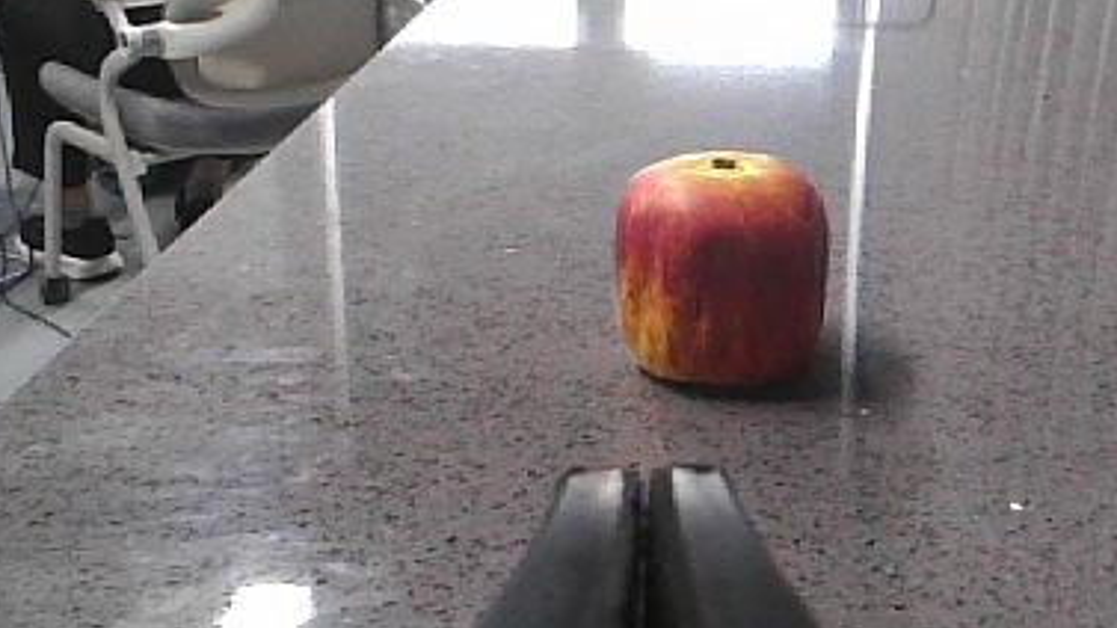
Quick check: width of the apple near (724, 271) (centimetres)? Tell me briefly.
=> The breadth of the apple near (724, 271) is about 6.2 cm.
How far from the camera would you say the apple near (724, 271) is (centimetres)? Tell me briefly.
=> The camera sees the apple near (724, 271) at a depth of 41.8 cm.
